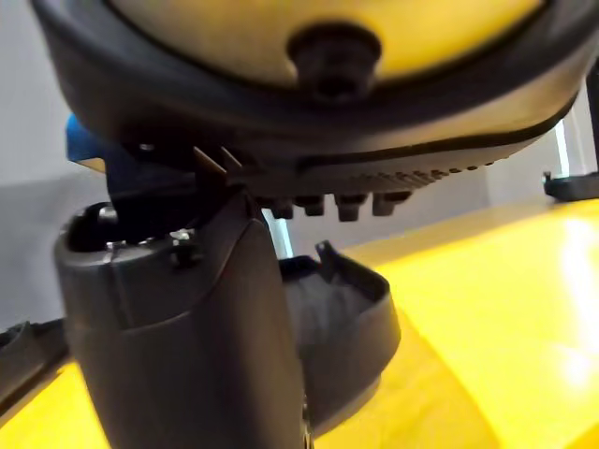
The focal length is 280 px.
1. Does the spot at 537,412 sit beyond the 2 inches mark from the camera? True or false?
true
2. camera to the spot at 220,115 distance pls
about 0.053 meters
